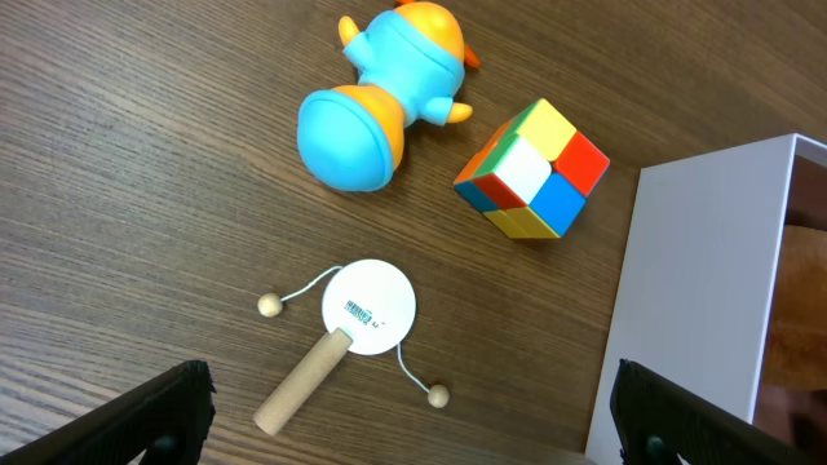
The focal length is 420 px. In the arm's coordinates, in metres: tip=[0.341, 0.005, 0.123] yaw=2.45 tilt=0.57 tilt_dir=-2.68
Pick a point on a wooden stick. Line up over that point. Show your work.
Wooden stick: at (274, 413)
Where the gripper would land: (349, 312)
Offset right in the picture: about -0.036 m
Offset up in the picture: about -0.046 m
Picture right, in the arm's axes = (cos(yaw), sin(yaw)) = (cos(2.45), sin(2.45)) = (-0.770, 0.638)
Picture up, in the arm's axes = (-sin(yaw), cos(yaw)) = (-0.638, -0.770)
Move = offset right * picture right + offset up * picture up = -0.036 * (-0.770, 0.638) + (-0.046) * (-0.638, -0.770) = (0.057, 0.012) m
Goal = tip + move = (0.341, 0.005) + (0.057, 0.012) = (0.398, 0.017) m
Length of the move = sqrt(0.057^2 + 0.012^2) = 0.058 m
Lined up before moving (within 0.02 m)? 0.058 >= 0.02, so no
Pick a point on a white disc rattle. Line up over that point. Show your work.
White disc rattle: at (368, 301)
Where the gripper would land: (349, 312)
Offset right in the picture: about 0.010 m
Offset up in the picture: about 0.005 m
Picture right, in the arm's axes = (cos(yaw), sin(yaw)) = (cos(2.45), sin(2.45)) = (-0.770, 0.638)
Picture up, in the arm's axes = (-sin(yaw), cos(yaw)) = (-0.638, -0.770)
Move = offset right * picture right + offset up * picture up = 0.010 * (-0.770, 0.638) + 0.005 * (-0.638, -0.770) = (-0.011, 0.003) m
Goal = tip + move = (0.341, 0.005) + (-0.011, 0.003) = (0.330, 0.008) m
Length of the move = sqrt((-0.011)^2 + 0.003^2) = 0.011 m
Lined up before moving (within 0.02 m)? 0.011 < 0.02, so yes
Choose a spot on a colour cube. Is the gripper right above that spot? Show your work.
Colour cube: at (526, 181)
Where the gripper would land: (349, 312)
Offset right in the picture: about 0.078 m
Offset up in the picture: about 0.066 m
Picture right, in the arm's axes = (cos(yaw), sin(yaw)) = (cos(2.45), sin(2.45)) = (-0.770, 0.638)
Picture up, in the arm's axes = (-sin(yaw), cos(yaw)) = (-0.638, -0.770)
Move = offset right * picture right + offset up * picture up = 0.078 * (-0.770, 0.638) + 0.066 * (-0.638, -0.770) = (-0.102, -0.001) m
Goal = tip + move = (0.341, 0.005) + (-0.102, -0.001) = (0.239, 0.004) m
Length of the move = sqrt((-0.102)^2 + (-0.001)^2) = 0.102 m
Lined up (within 0.02 m)? 0.102 >= 0.02, so no
